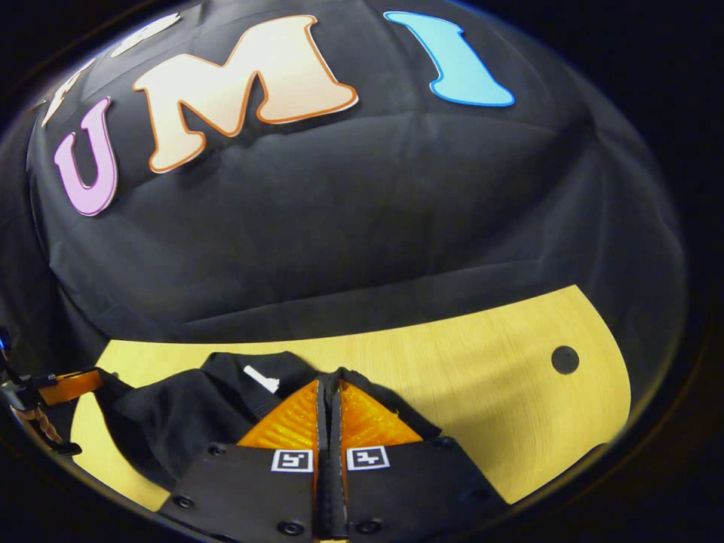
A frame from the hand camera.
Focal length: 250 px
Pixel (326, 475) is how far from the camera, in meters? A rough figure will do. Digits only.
0.06

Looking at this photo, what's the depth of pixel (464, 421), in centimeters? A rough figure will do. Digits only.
21

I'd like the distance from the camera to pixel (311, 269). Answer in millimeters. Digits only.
446

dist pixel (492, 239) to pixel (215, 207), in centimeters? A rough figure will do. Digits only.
52

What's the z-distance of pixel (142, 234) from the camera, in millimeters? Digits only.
349

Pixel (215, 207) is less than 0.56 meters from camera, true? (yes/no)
Yes.

